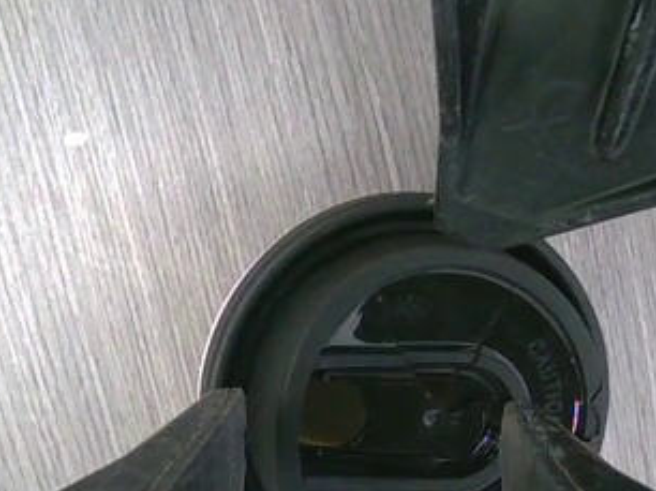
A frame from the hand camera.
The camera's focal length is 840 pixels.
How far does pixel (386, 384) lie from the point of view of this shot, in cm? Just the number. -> 16.1
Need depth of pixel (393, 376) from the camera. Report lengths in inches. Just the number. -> 6.3
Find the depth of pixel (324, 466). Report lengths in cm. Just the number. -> 15.7
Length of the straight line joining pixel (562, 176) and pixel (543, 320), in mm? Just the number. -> 54
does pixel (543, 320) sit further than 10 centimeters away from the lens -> Yes.
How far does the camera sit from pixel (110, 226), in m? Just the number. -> 0.258
